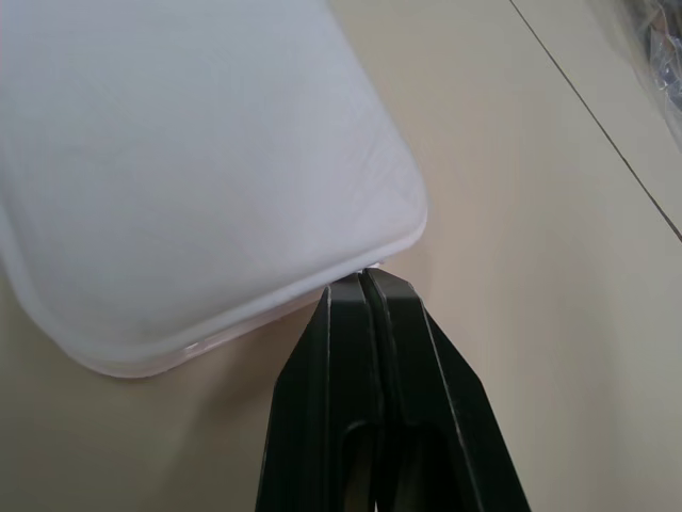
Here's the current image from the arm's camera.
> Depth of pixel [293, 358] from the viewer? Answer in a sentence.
That's 6.6 cm.
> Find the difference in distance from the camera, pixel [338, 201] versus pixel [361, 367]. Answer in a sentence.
I'd say 3.3 cm.
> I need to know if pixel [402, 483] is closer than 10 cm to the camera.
yes
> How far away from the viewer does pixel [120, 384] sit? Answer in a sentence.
The depth is 7.8 cm.
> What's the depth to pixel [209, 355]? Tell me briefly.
8.5 cm, roughly.
